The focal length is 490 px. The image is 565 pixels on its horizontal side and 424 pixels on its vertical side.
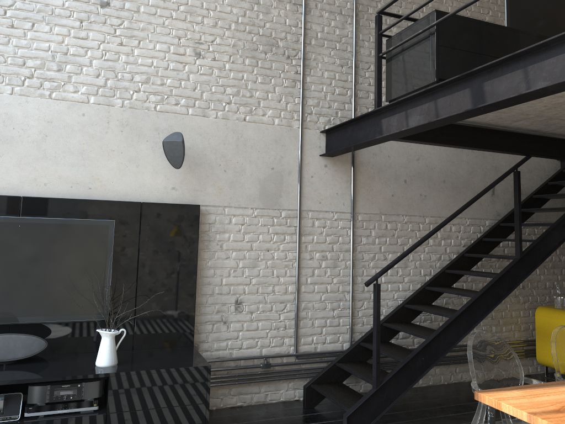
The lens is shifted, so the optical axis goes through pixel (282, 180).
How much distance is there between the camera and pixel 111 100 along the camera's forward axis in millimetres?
4061

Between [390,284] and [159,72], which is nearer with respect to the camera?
[159,72]

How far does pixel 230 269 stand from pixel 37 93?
2.13 m

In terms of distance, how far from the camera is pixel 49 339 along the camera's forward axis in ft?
12.0

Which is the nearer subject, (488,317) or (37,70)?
(37,70)

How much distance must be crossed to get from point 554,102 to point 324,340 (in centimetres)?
280

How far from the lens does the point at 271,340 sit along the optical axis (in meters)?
4.39

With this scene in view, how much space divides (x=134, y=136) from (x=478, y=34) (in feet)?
9.19

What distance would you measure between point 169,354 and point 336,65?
309cm

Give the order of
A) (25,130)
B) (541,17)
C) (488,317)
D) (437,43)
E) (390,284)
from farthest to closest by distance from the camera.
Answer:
1. (488,317)
2. (390,284)
3. (541,17)
4. (25,130)
5. (437,43)

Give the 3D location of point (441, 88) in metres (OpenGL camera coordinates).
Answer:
(1.05, 0.61, -3.23)

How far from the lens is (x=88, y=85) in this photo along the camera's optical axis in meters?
4.00

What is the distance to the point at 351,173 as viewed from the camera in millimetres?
4826

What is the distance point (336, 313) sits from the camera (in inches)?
183

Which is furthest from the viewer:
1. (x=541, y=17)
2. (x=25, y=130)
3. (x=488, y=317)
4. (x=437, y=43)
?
(x=488, y=317)

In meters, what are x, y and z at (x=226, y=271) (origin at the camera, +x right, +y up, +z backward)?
(-0.49, -0.80, -4.29)

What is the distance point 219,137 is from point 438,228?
204 centimetres

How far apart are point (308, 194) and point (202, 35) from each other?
5.76ft

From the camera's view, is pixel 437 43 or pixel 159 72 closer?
pixel 437 43

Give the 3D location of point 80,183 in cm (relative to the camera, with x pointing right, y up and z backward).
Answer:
(-162, -2, -391)

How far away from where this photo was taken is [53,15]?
395 cm

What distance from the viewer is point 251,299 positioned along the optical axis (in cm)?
435

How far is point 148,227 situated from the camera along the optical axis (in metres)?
3.99
